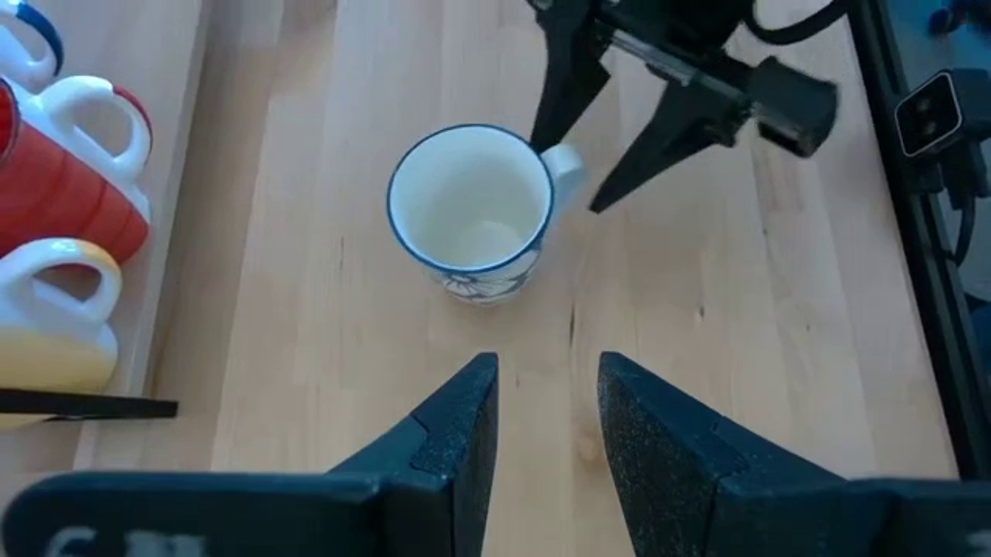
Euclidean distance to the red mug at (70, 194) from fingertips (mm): 282
